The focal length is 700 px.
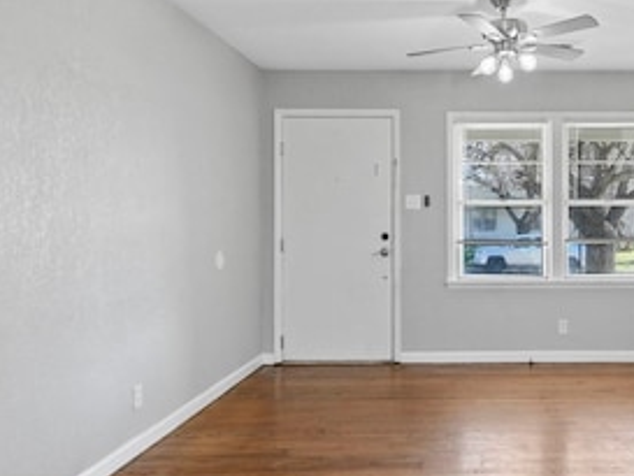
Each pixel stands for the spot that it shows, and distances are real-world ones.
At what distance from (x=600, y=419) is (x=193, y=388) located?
2.43 metres

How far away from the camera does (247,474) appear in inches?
133

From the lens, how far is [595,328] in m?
5.36

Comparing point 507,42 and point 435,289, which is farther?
point 435,289

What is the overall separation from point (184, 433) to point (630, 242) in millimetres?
3626

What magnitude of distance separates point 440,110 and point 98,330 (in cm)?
323

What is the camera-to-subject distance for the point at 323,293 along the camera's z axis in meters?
5.74

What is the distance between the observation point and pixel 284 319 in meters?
5.81

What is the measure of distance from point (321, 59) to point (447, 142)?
1.17 meters

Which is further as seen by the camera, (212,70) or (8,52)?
(212,70)

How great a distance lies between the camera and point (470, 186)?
5.63 m

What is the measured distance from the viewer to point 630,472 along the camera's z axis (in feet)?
9.85

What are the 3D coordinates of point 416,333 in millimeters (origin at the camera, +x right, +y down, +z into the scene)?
(826, 770, 5629)

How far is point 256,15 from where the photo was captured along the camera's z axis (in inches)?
168

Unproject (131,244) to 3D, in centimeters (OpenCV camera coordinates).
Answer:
(-86, 3, 367)

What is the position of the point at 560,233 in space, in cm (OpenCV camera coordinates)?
(198, -3, 543)

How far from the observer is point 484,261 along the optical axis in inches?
221

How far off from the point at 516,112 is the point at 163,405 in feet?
11.0

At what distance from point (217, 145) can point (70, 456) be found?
229 cm

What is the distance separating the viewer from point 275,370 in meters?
5.62

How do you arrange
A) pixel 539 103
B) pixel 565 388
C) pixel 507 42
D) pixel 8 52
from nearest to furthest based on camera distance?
1. pixel 8 52
2. pixel 507 42
3. pixel 565 388
4. pixel 539 103

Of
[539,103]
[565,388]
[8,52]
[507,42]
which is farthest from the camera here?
[539,103]
